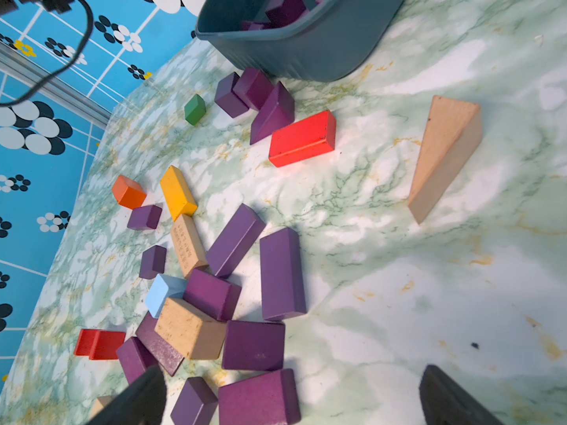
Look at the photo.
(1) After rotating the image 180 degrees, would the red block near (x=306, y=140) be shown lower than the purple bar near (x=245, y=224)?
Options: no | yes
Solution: yes
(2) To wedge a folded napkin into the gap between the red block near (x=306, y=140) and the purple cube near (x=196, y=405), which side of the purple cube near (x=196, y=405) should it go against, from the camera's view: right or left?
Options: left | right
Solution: right
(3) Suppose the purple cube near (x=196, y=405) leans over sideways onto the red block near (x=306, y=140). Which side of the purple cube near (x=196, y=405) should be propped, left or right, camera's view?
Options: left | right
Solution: right
